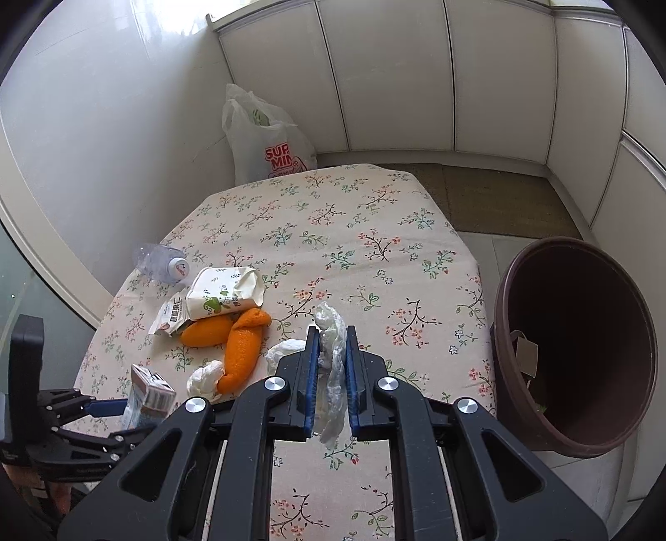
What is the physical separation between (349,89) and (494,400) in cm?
92.6

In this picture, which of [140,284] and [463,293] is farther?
[140,284]

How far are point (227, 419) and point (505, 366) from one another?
0.673 ft

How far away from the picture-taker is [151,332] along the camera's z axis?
268mm

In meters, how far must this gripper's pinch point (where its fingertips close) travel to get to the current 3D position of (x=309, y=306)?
0.153

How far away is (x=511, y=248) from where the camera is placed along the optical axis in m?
0.578

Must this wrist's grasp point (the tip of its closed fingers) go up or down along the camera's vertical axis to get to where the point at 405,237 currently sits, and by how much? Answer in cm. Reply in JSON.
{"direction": "up", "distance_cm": 7.9}

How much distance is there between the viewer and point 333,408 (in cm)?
10.3

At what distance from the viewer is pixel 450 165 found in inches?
34.10

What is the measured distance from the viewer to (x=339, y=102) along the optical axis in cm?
77.0

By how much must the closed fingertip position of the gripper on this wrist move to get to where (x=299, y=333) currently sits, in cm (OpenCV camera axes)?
(-3.6, 2.8, 13.0)

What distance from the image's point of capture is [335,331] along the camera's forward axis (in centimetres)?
11.1

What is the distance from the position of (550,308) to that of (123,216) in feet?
3.001

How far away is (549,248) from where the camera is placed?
8.97 inches

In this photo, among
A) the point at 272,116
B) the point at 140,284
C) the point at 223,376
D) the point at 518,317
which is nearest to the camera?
the point at 223,376

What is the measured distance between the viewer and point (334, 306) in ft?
0.896

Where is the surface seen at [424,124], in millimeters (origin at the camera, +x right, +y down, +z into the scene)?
(321, -519, 757)

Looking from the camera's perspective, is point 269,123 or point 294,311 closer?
point 294,311

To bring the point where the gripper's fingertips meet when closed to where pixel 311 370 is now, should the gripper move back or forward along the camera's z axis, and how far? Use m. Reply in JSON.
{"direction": "back", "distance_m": 0.042}

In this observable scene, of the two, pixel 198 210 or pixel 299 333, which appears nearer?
pixel 299 333

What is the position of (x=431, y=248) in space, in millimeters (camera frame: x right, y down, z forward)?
(120, -29, 298)

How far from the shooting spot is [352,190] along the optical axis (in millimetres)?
415

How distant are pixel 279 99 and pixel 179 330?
87.7cm

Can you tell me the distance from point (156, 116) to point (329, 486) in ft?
2.853

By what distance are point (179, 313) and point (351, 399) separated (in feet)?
1.028

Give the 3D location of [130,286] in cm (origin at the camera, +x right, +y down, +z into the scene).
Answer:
(-40.0, 2.9, 38.8)

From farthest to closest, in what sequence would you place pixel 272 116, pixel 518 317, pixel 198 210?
pixel 272 116 > pixel 198 210 > pixel 518 317
